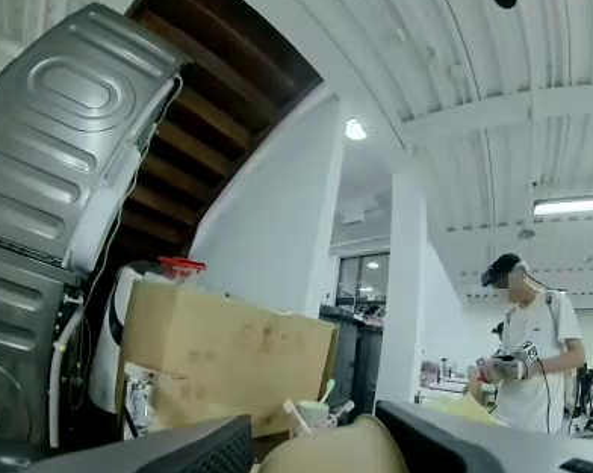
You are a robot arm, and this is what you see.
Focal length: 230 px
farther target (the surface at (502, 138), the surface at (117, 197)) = The surface at (502, 138)
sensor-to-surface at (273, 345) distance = 0.5m
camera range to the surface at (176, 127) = 1.6m
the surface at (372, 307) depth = 3.9m
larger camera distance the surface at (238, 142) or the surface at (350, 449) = The surface at (238, 142)
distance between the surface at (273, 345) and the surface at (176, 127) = 1.7m
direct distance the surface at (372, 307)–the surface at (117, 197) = 4.1m
